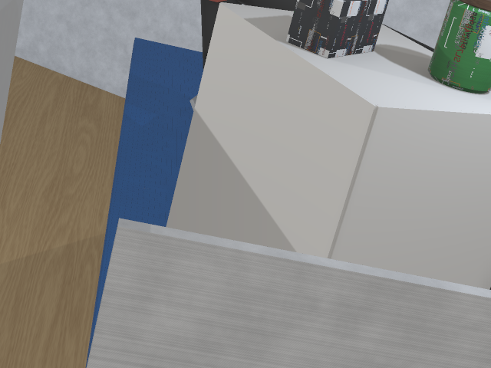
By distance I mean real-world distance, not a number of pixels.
Please compute the straight-line distance between point (301, 192) and point (455, 41). Tell me briefly.
Answer: About 0.3 m, straight-line.
Could you estimate how far point (377, 243) is from the camera? Tell me briefly.
Answer: About 1.2 m.
farther from camera: point (70, 110) or point (301, 192)? Answer in a sentence.
Answer: It's point (70, 110).
Work out how far point (455, 41) is from the camera's viewpoint. Answer in a sentence.
Answer: The depth is 1.3 m.
Find the distance between point (158, 220) and the camera. Answer in a sentence.
Answer: The camera is 1.9 m from point (158, 220).
Tell me the distance from the viewpoint to point (474, 50). Answer in a sentence.
Answer: It's about 1.3 m away.
Say the depth of point (343, 170). Tell me briefly.
Answer: Depth: 1.2 m.
